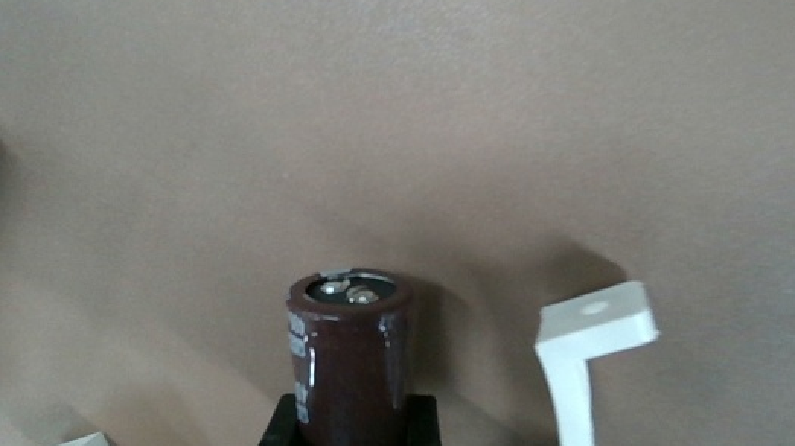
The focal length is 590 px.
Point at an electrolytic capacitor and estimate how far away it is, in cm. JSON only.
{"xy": [348, 388], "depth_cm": 13.0}
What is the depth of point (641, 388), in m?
0.152
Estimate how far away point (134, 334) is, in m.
0.186
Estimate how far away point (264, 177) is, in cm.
16.4
